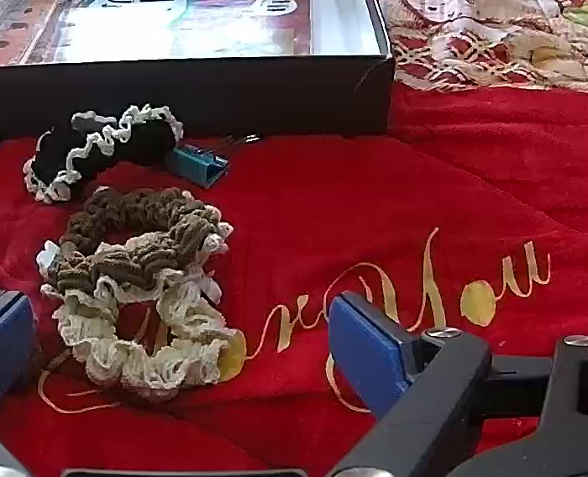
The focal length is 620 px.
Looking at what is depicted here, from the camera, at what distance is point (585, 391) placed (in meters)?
0.088

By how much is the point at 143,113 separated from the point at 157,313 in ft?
0.301

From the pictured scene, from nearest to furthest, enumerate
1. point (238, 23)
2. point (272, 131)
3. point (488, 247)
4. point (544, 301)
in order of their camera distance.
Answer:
point (544, 301) → point (488, 247) → point (272, 131) → point (238, 23)

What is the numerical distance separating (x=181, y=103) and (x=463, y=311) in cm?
15.9

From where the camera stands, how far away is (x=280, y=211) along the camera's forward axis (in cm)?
26.1

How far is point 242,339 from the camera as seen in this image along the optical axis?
0.699 ft

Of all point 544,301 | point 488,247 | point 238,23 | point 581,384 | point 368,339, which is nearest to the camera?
point 581,384

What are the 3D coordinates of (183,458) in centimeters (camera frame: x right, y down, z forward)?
(-3.1, 6.8, 18.2)

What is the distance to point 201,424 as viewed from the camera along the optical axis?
19.1 centimetres

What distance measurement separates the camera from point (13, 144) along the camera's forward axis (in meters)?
0.295

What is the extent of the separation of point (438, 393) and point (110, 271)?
0.455 ft

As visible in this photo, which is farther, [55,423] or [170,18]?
[170,18]

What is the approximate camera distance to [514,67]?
35.0 centimetres

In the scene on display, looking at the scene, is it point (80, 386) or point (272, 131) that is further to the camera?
point (272, 131)

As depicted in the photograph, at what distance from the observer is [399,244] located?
0.247 metres

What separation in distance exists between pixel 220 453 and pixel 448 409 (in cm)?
12.3

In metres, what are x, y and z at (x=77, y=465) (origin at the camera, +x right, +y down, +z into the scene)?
(-0.064, 0.072, 0.177)

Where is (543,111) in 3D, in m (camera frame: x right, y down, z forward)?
(0.136, -0.063, 0.314)

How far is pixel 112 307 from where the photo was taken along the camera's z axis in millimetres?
201

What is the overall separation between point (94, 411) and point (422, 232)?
142 millimetres

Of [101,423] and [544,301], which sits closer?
[101,423]

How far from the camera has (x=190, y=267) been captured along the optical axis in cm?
20.6

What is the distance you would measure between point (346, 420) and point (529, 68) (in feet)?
0.835
